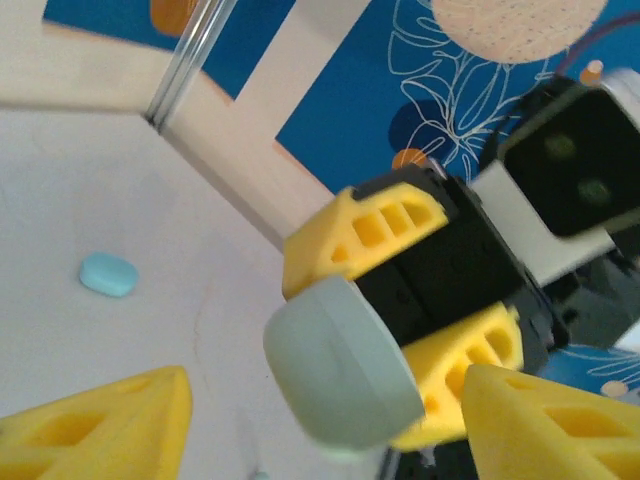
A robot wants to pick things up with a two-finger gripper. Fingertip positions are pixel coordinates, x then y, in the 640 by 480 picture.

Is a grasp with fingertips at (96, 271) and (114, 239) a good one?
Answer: No

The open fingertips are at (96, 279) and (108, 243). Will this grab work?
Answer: No

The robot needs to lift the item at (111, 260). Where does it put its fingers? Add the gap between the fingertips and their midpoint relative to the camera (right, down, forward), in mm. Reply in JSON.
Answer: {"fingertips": [[70, 267], [139, 291]], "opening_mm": 76, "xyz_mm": [-243, 46, 443]}

